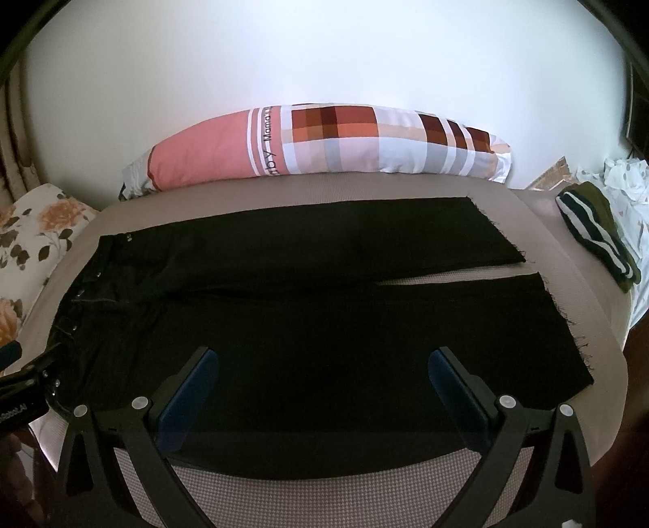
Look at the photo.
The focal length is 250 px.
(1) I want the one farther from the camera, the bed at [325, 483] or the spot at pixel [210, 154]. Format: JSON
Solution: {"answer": "spot at pixel [210, 154]"}
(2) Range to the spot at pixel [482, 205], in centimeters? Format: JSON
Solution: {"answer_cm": 42.1}
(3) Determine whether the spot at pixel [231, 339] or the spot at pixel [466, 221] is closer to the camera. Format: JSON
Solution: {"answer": "spot at pixel [231, 339]"}
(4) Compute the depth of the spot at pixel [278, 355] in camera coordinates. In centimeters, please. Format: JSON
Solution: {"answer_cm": 22.4}
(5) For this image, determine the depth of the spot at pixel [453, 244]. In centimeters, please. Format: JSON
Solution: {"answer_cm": 32.5}
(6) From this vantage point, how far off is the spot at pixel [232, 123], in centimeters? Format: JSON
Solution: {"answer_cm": 45.0}
